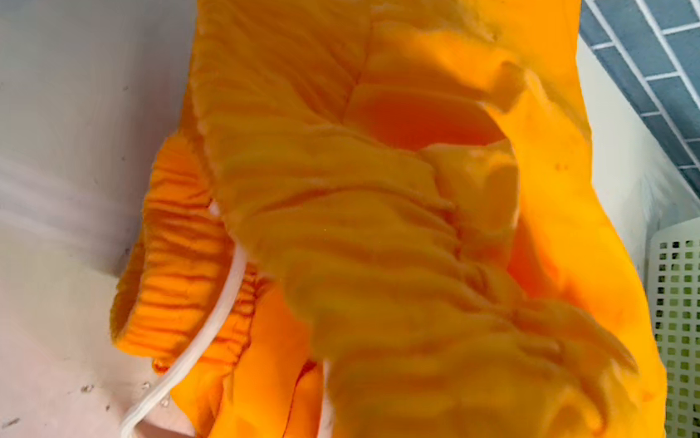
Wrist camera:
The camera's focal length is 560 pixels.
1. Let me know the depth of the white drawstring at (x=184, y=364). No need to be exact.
About 19 centimeters.
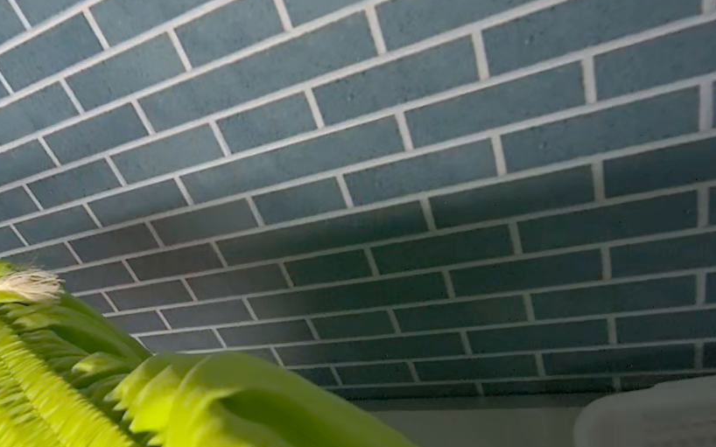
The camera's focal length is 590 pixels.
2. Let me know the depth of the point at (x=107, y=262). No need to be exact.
About 66 centimeters.
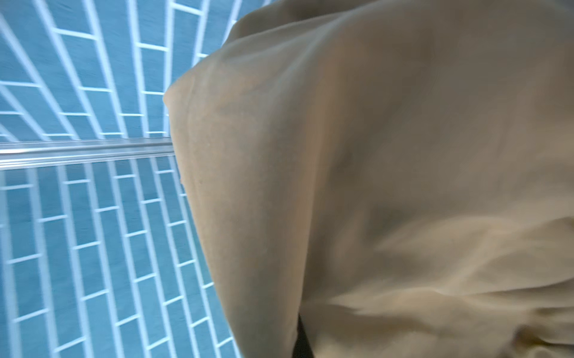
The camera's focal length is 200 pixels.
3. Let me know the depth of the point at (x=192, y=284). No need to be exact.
About 49 centimeters.
